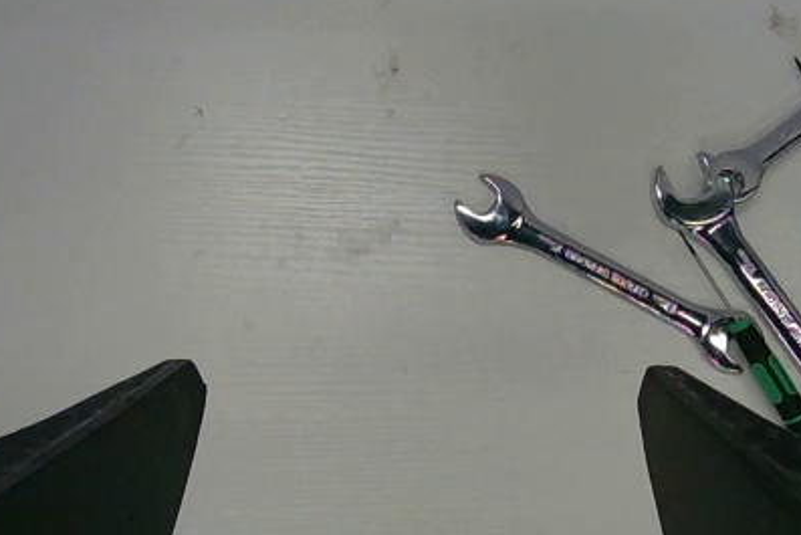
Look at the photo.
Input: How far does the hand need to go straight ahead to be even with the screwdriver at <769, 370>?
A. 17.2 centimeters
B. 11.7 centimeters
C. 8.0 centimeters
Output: B.
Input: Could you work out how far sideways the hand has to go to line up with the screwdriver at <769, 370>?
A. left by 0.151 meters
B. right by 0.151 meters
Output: B.
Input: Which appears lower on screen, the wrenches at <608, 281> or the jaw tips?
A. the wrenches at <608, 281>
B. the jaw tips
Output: B.
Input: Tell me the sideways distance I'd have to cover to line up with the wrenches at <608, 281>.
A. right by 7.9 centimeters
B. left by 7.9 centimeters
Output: A.
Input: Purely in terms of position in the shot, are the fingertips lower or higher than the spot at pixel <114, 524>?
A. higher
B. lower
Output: A.
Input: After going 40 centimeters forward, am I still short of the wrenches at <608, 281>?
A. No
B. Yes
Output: A.
